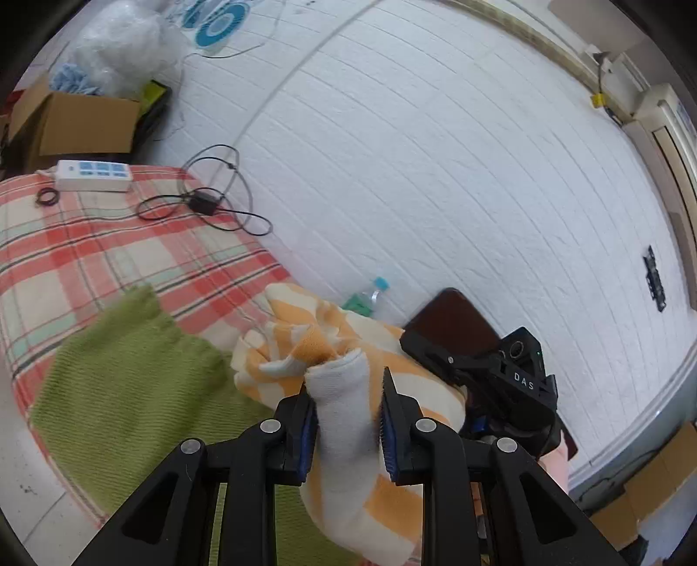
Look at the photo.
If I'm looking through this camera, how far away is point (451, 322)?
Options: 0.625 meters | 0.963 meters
0.625 meters
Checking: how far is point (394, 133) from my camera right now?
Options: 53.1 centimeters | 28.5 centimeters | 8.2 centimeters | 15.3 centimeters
53.1 centimeters
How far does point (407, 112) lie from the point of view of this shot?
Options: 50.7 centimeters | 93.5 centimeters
50.7 centimeters
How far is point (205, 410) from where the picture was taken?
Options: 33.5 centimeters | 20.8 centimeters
20.8 centimeters
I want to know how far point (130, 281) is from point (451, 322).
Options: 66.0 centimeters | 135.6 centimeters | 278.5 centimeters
66.0 centimeters
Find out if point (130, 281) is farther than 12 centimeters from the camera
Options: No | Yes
Yes
